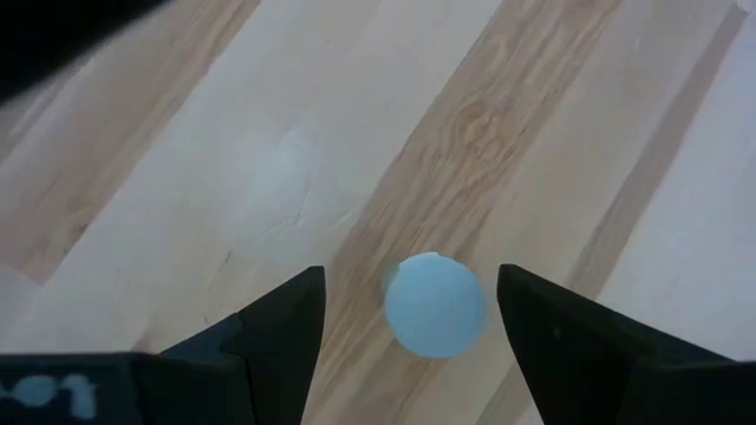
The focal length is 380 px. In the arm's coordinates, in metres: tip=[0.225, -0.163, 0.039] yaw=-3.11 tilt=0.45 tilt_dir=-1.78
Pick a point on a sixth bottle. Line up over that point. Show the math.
Sixth bottle: at (436, 303)
Spot straight below the gripper: (416, 283)
Offset right in the image ≈ 0.005 m
Offset up in the image ≈ -0.006 m
Image right, in the arm's axes = (cos(yaw), sin(yaw)) = (cos(-3.11), sin(-3.11)) = (-1.000, -0.032)
Image up, in the arm's axes = (-sin(yaw), cos(yaw)) = (0.032, -1.000)
Move = offset right × image right + offset up × image up = 0.005 × (-1.000, -0.032) + (-0.006) × (0.032, -1.000) = (-0.005, 0.006) m
Goal = tip + move = (0.225, -0.163) + (-0.005, 0.006) = (0.220, -0.157) m
Length of the move = √((-0.005)² + 0.006²) = 0.008 m
Lined up already (within 0.02 m)? 0.008 < 0.02, so yes
